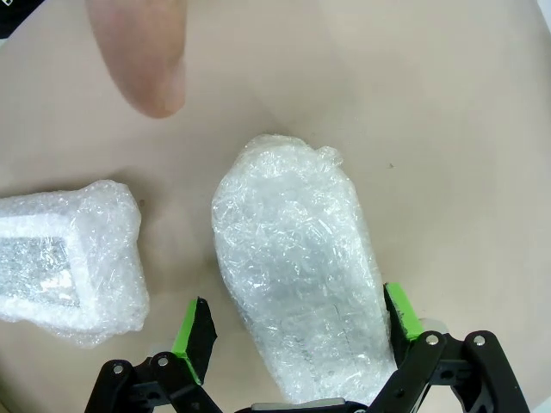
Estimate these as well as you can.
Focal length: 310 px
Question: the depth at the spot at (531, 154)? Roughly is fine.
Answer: Measured from the camera, the spot at (531, 154) is 0.17 metres away.

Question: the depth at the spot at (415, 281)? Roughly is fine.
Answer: Measured from the camera, the spot at (415, 281) is 0.19 metres away.

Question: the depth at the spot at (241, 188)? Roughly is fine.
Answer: Measured from the camera, the spot at (241, 188) is 0.10 metres away.

